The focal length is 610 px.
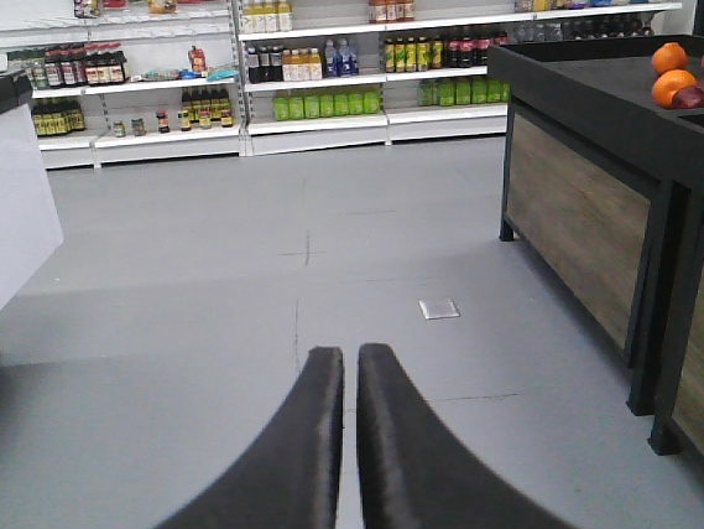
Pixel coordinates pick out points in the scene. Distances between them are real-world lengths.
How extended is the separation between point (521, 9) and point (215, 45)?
6.482ft

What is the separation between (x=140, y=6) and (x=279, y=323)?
2.761 meters

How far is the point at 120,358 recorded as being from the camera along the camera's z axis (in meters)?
1.857

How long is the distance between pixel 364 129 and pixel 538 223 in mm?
2027

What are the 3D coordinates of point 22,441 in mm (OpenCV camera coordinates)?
(-819, 440, 1550)

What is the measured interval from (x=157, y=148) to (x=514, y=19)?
7.644ft

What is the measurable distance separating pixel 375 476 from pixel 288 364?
1.718 meters

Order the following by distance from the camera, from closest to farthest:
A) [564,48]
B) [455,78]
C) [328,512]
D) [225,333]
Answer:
1. [328,512]
2. [225,333]
3. [564,48]
4. [455,78]

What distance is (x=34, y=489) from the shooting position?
1.403m

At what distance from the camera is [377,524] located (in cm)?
8.5

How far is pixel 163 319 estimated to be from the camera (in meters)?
2.057

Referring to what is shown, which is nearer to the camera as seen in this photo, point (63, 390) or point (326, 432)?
point (326, 432)

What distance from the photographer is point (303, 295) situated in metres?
2.156

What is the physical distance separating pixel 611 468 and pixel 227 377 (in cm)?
99.7

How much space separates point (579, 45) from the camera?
2178 mm

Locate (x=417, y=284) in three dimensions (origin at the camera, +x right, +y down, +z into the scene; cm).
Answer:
(23.2, 7.0, 218.1)

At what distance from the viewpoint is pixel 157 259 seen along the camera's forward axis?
8.227 feet

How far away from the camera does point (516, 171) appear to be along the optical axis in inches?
87.07

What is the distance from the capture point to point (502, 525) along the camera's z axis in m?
0.064

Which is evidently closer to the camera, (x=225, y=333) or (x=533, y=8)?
(x=225, y=333)

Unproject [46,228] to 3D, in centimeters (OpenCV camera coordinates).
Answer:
(-87.6, -10.4, 175.6)

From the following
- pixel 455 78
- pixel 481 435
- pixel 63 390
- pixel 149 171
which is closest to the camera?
pixel 481 435

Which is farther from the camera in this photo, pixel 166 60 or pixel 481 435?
pixel 166 60
